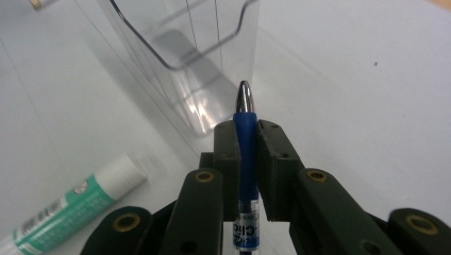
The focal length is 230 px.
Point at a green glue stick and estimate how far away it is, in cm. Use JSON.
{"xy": [73, 209], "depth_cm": 15.0}
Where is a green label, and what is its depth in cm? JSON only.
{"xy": [62, 219], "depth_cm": 14.8}
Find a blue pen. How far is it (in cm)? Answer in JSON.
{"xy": [246, 227], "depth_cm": 8.8}
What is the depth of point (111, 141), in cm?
19.7
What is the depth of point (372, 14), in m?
0.250
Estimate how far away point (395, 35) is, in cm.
23.5
